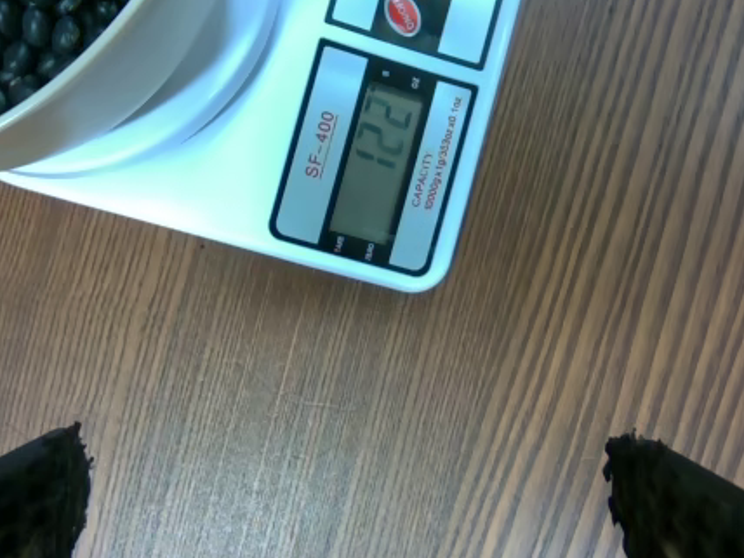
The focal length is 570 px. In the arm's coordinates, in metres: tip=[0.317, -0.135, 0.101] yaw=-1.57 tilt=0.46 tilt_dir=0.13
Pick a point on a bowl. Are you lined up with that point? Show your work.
Bowl: at (93, 96)
Where the gripper would land: (380, 356)
Gap right in the picture ~ -0.058 m
Gap up in the picture ~ 0.068 m
Picture right, in the arm's axes = (cos(yaw), sin(yaw)) = (cos(-1.57), sin(-1.57)) = (0.001, -1.000)
Picture up, in the arm's axes = (-sin(yaw), cos(yaw)) = (1.000, 0.001)
Move = gap right * picture right + gap up * picture up = -0.058 * (0.001, -1.000) + 0.068 * (1.000, 0.001) = (0.068, 0.058) m
Target = tip + move = (0.317, -0.135) + (0.068, 0.058) = (0.385, -0.077) m
Distance to move = sqrt(0.068**2 + 0.058**2) = 0.089 m
Lined up (within 0.02 m)? 0.089 >= 0.02, so no
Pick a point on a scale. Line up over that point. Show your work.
Scale: at (298, 152)
Where the gripper would land: (380, 356)
Gap right in the picture ~ -0.027 m
Gap up in the picture ~ 0.070 m
Picture right, in the arm's axes = (cos(yaw), sin(yaw)) = (cos(-1.57), sin(-1.57)) = (0.001, -1.000)
Picture up, in the arm's axes = (-sin(yaw), cos(yaw)) = (1.000, 0.001)
Move = gap right * picture right + gap up * picture up = -0.027 * (0.001, -1.000) + 0.070 * (1.000, 0.001) = (0.070, 0.027) m
Target = tip + move = (0.317, -0.135) + (0.070, 0.027) = (0.387, -0.108) m
Distance to move = sqrt(0.070**2 + 0.027**2) = 0.075 m
Lined up to begin with (within 0.02 m)? 0.075 >= 0.02, so no
